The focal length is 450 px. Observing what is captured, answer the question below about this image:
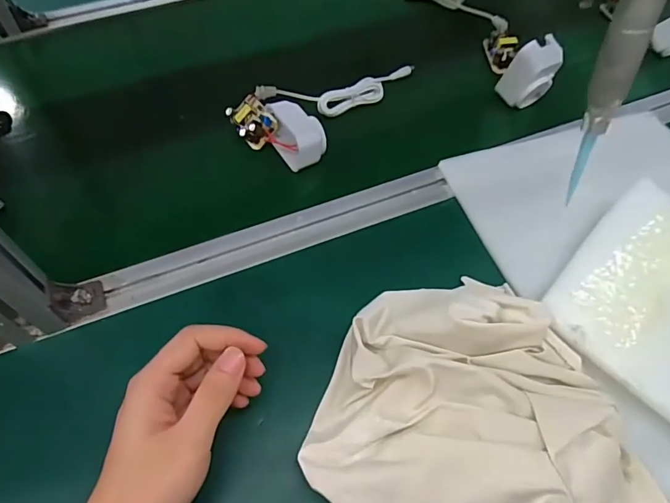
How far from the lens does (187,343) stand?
0.272 metres

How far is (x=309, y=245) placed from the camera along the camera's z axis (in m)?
0.412

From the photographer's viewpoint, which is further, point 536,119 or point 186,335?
point 536,119

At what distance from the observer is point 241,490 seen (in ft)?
0.996

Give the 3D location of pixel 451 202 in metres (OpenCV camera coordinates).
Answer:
(0.108, -0.046, 0.434)

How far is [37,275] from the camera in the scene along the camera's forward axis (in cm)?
32.2

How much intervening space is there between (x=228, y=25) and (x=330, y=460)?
2.144 ft

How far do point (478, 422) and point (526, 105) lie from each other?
37.4 centimetres

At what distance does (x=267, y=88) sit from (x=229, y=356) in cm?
31.9

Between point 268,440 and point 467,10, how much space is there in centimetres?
58.4

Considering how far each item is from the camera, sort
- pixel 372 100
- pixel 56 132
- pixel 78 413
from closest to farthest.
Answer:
1. pixel 78 413
2. pixel 372 100
3. pixel 56 132

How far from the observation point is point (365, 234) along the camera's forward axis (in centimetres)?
42.6

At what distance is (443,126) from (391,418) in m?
0.391

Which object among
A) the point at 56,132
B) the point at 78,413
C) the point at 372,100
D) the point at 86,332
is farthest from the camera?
the point at 56,132

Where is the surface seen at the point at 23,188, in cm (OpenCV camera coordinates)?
(-37.9, -7.6, 52.4)

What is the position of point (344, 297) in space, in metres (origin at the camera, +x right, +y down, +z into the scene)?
(0.008, 0.042, 0.413)

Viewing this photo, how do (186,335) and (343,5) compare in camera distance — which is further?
(343,5)

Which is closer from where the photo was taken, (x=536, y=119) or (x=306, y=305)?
(x=306, y=305)

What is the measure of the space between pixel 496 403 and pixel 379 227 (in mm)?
189

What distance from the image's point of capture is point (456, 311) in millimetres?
319

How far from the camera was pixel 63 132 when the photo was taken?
67.0 centimetres

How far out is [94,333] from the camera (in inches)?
14.27

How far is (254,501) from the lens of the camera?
303mm
